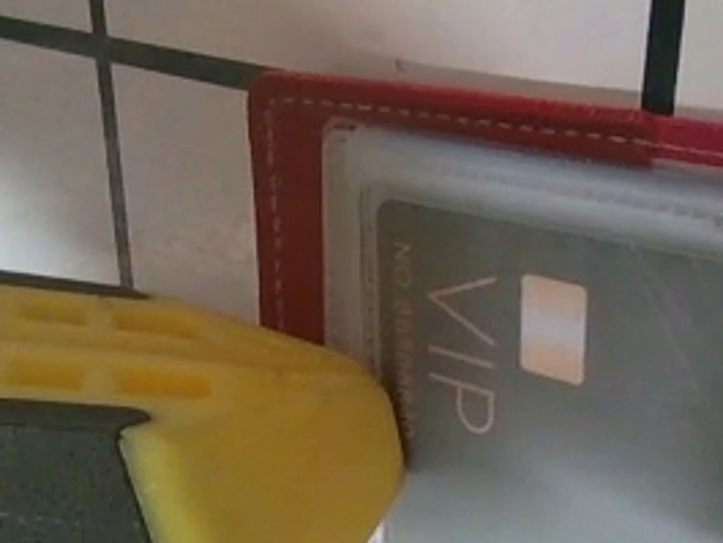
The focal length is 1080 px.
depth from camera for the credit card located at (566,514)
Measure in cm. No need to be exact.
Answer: 12 cm
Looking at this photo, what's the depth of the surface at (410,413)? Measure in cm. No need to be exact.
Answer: 14 cm
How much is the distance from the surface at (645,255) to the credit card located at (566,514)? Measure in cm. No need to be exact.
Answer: 3 cm
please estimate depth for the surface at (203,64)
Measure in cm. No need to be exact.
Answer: 16 cm
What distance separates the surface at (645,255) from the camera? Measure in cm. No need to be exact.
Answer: 11 cm
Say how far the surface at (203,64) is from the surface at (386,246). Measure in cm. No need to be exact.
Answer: 5 cm
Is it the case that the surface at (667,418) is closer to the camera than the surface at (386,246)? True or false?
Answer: true
